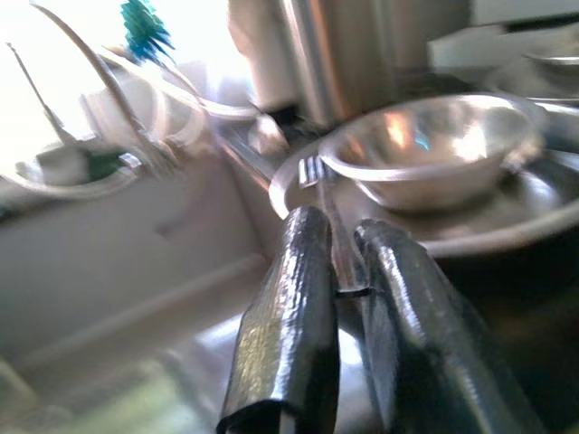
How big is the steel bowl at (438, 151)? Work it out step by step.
Physical span ≈ 10.0 cm
Opposite edges: (343, 175), (529, 129)
Apparent span = sqrt((529 - 343)^2 + (175 - 129)^2) = 192 px
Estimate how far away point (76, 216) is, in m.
0.54
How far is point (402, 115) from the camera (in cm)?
25.7
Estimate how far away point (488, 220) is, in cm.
19.9
